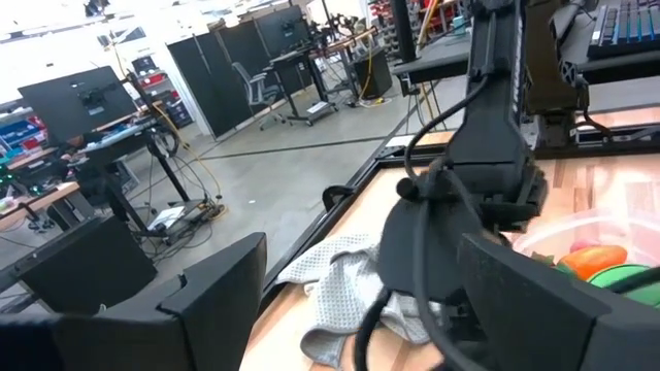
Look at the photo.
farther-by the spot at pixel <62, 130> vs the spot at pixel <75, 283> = 35 cm
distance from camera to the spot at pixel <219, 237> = 270 cm
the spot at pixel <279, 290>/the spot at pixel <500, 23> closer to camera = the spot at pixel <500, 23>
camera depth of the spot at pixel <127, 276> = 235 cm
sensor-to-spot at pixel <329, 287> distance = 57 cm
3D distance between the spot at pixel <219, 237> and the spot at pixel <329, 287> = 234 cm
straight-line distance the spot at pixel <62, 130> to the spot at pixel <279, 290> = 272 cm
